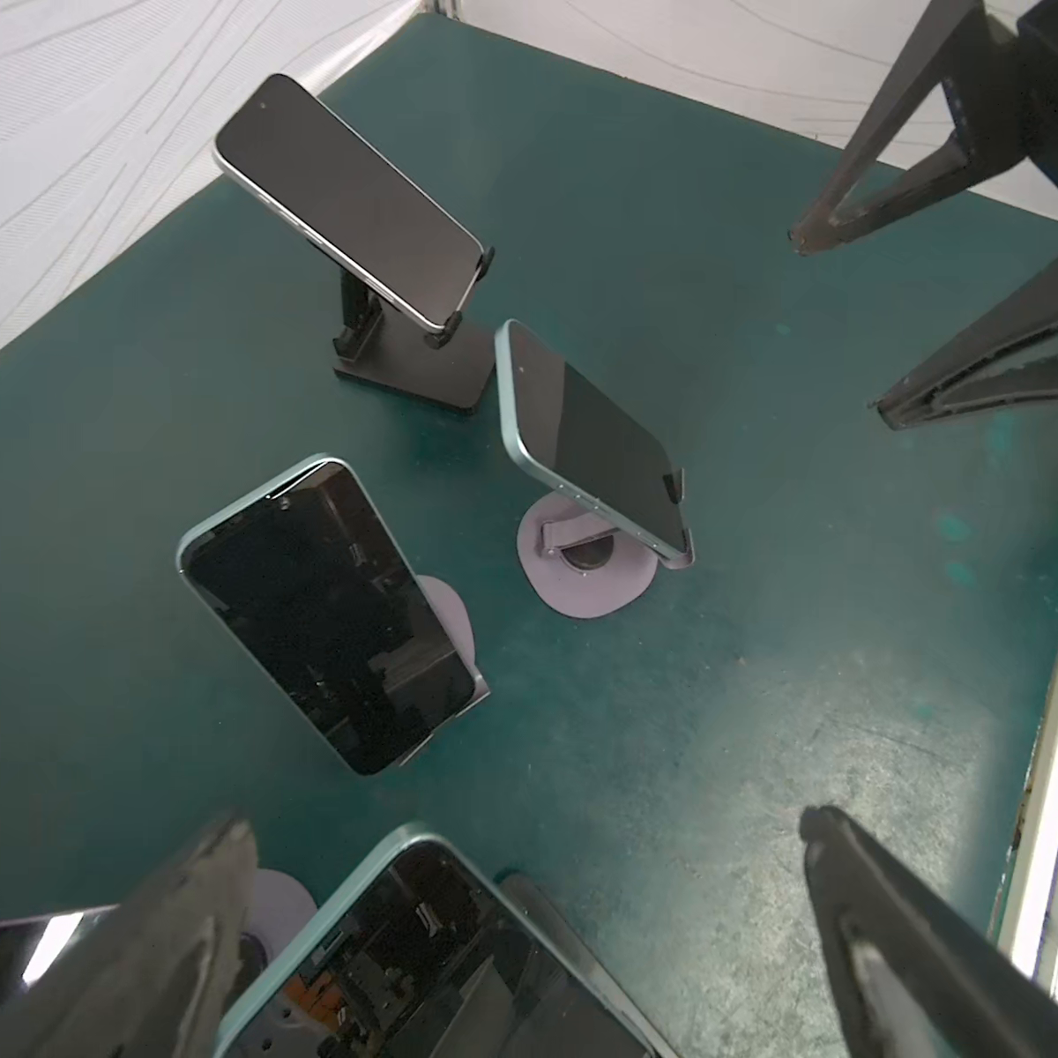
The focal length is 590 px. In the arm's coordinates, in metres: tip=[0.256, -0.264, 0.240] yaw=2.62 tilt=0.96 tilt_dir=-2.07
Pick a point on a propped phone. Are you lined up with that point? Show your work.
Propped phone: at (293, 563)
Spot straight below the gripper: (538, 851)
Gap right in the picture ≈ -0.093 m
Gap up in the picture ≈ 0.093 m
Picture right, in the arm's axes = (cos(yaw), sin(yaw)) = (cos(2.62), sin(2.62)) = (-0.867, 0.498)
Picture up, in the arm's axes = (-sin(yaw), cos(yaw)) = (-0.498, -0.867)
Move = gap right · picture right + gap up · picture up = -0.093 · (-0.867, 0.498) + 0.093 · (-0.498, -0.867) = (0.034, -0.127) m
Target = tip + move = (0.256, -0.264) + (0.034, -0.127) = (0.290, -0.391) m
Length of the move = √(0.034² + (-0.127)²) = 0.131 m
Lined up (within 0.02 m)? 0.131 ≥ 0.02, so no
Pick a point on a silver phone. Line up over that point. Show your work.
Silver phone: at (286, 148)
Spot straight below the gripper: (538, 851)
Gap right in the picture ≈ -0.127 m
Gap up in the picture ≈ 0.313 m
Picture right, in the arm's axes = (cos(yaw), sin(yaw)) = (cos(2.62), sin(2.62)) = (-0.867, 0.498)
Picture up, in the arm's axes = (-sin(yaw), cos(yaw)) = (-0.498, -0.867)
Move = gap right · picture right + gap up · picture up = -0.127 · (-0.867, 0.498) + 0.313 · (-0.498, -0.867) = (-0.046, -0.335) m
Target = tip + move = (0.256, -0.264) + (-0.046, -0.335) = (0.210, -0.599) m
Length of the move = √((-0.046)² + (-0.335)²) = 0.338 m
Already lined up (within 0.02 m)? 0.338 ≥ 0.02, so no
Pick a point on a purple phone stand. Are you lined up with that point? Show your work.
Purple phone stand: at (586, 563)
Spot straight below the gripper: (538, 851)
Gap right in the picture ≈ 0.033 m
Gap up in the picture ≈ 0.143 m
Picture right, in the arm's axes = (cos(yaw), sin(yaw)) = (cos(2.62), sin(2.62)) = (-0.867, 0.498)
Picture up, in the arm's axes = (-sin(yaw), cos(yaw)) = (-0.498, -0.867)
Move = gap right · picture right + gap up · picture up = 0.033 · (-0.867, 0.498) + 0.143 · (-0.498, -0.867) = (-0.100, -0.108) m
Target = tip + move = (0.256, -0.264) + (-0.100, -0.108) = (0.156, -0.372) m
Length of the move = √((-0.100)² + (-0.108)²) = 0.147 m
Lined up (within 0.02 m)? 0.147 ≥ 0.02, so no
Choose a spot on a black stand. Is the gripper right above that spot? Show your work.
Black stand: at (440, 368)
Spot straight below the gripper: (538, 851)
Gap right in the picture ≈ -0.064 m
Gap up in the picture ≈ 0.286 m
Picture right, in the arm's axes = (cos(yaw), sin(yaw)) = (cos(2.62), sin(2.62)) = (-0.867, 0.498)
Picture up, in the arm's axes = (-sin(yaw), cos(yaw)) = (-0.498, -0.867)
Move = gap right · picture right + gap up · picture up = -0.064 · (-0.867, 0.498) + 0.286 · (-0.498, -0.867) = (-0.087, -0.280) m
Target = tip + move = (0.256, -0.264) + (-0.087, -0.280) = (0.169, -0.544) m
Length of the move = √((-0.087)² + (-0.280)²) = 0.293 m
Lined up (within 0.02 m)? 0.293 ≥ 0.02, so no
